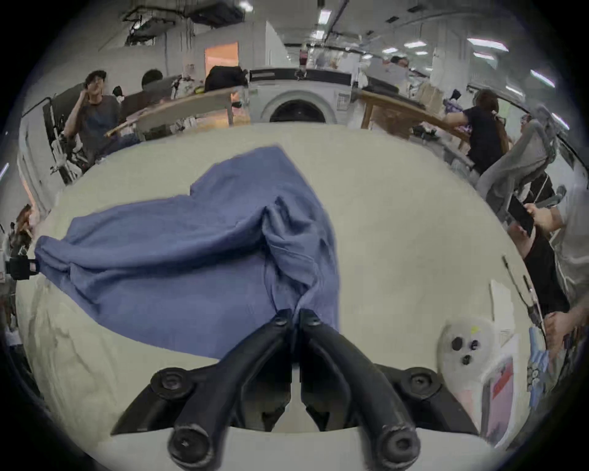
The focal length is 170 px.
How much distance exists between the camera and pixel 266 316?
0.129 metres

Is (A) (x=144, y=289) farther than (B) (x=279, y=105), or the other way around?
(B) (x=279, y=105)

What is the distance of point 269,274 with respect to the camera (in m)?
0.151

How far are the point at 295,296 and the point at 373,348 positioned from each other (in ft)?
0.287

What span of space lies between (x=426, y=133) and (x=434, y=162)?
3.579 meters

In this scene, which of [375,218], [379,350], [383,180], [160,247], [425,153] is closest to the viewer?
[379,350]

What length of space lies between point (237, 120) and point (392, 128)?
1.370 metres

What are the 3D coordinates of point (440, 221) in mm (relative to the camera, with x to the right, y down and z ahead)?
(262, -26, 241)

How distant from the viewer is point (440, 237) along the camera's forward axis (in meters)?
0.215

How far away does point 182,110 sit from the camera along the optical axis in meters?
0.705

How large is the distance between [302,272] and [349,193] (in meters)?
0.186

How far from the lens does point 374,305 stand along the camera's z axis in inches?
5.96

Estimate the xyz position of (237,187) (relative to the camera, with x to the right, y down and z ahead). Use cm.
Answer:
(-8.0, -6.9, 23.3)

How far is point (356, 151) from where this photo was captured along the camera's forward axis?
1.388 feet

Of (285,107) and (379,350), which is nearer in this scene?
(379,350)

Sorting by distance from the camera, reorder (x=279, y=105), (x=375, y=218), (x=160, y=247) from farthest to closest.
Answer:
(x=279, y=105) > (x=375, y=218) > (x=160, y=247)

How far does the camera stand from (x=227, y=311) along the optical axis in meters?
0.133

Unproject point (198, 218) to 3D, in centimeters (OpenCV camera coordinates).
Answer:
(-11.7, -2.2, 19.2)

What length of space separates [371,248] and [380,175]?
215 mm

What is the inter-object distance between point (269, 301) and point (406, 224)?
22.3 centimetres

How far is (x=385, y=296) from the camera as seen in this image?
15.7 cm

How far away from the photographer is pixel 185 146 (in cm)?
46.7

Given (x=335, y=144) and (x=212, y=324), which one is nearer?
(x=212, y=324)
